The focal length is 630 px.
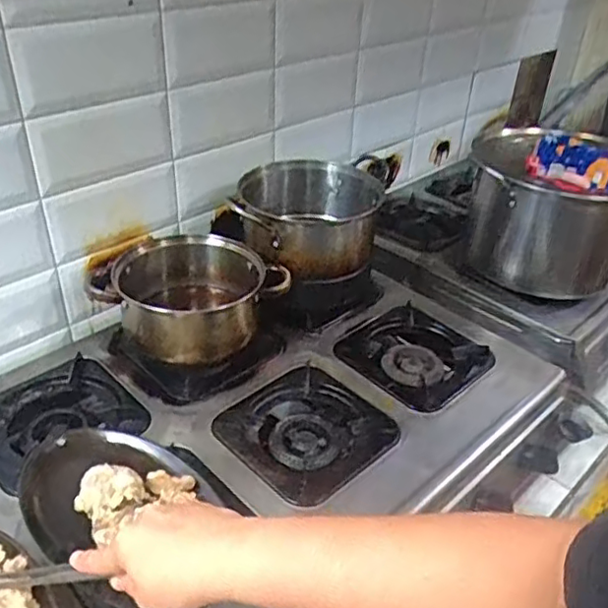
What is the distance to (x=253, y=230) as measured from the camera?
881 millimetres

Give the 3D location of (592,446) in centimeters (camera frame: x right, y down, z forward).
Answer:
(40.9, 20.1, 88.7)

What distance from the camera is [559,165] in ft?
2.925

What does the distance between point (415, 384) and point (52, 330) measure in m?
0.523

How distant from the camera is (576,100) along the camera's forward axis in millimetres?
1156

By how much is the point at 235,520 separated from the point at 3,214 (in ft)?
1.767

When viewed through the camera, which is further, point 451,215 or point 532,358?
point 451,215

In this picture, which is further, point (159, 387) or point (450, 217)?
point (450, 217)

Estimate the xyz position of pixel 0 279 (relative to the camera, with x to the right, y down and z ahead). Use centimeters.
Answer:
(-39.6, -3.1, 81.6)

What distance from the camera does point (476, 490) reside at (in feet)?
2.388

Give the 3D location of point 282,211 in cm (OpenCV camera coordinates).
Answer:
(-3.4, -15.0, 100.7)

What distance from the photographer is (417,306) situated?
984 millimetres

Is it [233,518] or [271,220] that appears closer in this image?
[233,518]

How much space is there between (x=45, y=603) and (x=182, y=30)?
1001 millimetres

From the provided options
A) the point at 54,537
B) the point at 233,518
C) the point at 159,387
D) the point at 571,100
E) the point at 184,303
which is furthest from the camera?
the point at 571,100

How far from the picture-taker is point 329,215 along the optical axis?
3.445ft

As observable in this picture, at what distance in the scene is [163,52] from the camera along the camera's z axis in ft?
2.799

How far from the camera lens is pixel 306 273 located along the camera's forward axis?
916mm

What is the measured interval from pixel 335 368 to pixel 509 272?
0.537m

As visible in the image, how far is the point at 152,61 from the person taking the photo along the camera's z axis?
87.0cm

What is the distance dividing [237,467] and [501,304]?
0.519 m

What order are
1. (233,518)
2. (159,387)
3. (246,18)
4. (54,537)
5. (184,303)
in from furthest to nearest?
1. (246,18)
2. (184,303)
3. (159,387)
4. (54,537)
5. (233,518)

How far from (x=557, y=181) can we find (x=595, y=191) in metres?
0.060
